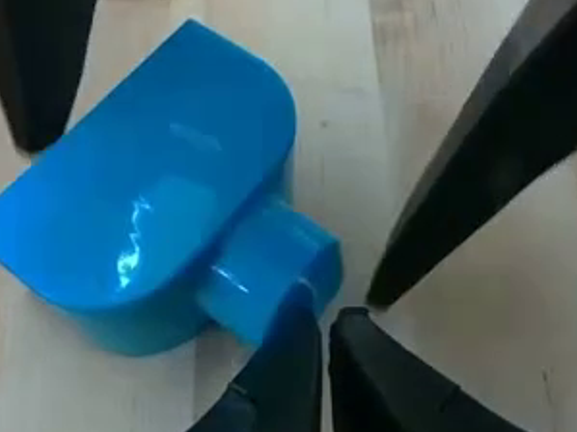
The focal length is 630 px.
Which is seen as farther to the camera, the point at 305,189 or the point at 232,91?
the point at 305,189

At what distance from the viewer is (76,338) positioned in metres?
0.13

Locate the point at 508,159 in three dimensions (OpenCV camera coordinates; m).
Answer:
(0.032, -0.008, 0.092)

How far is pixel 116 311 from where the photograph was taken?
10.0 cm

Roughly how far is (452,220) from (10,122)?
8.5 centimetres

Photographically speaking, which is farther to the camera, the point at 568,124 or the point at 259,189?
the point at 259,189

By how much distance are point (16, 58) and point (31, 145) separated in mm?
18

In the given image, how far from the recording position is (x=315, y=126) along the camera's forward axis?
6.11 inches

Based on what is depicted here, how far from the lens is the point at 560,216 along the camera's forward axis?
0.14m

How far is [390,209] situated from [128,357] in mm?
67

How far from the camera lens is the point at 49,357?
129 mm

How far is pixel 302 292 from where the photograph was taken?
4.23 inches

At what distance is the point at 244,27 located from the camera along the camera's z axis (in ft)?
0.56

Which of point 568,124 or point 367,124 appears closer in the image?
point 568,124

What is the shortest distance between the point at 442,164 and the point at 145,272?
0.05m

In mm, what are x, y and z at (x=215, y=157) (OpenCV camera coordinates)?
(-13, -10, 109)

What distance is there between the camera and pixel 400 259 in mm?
108

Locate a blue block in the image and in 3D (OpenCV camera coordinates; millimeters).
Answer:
(157, 213), at (-22, 0, 104)
